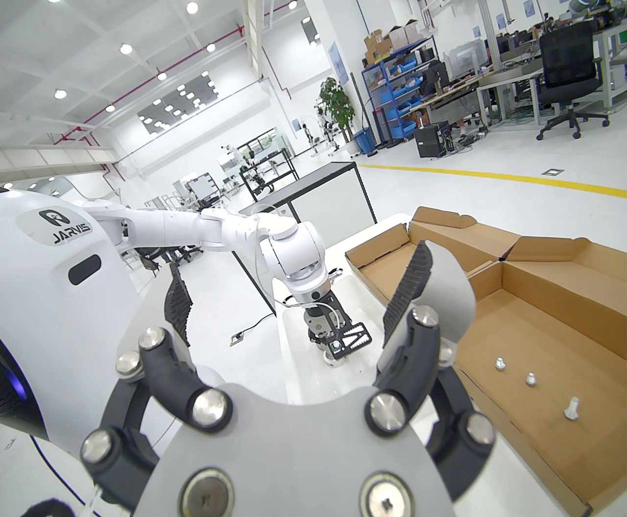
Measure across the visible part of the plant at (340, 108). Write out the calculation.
Actual size ~ 49.3 cm
Endpoints: (330, 115), (350, 102)
Size in the image = sqrt((350 - 330)**2 + (115 - 102)**2) = 24 px
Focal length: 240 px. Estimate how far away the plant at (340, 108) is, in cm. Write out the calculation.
Depth = focal length * actual size / size in the image = 240 * 49.3 / 24 = 493.0 cm
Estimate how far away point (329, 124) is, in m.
5.803
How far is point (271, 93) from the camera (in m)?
6.105
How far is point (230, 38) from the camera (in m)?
5.632
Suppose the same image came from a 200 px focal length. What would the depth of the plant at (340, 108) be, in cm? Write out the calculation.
Depth = focal length * actual size / size in the image = 200 * 49.3 / 24 = 410.8 cm
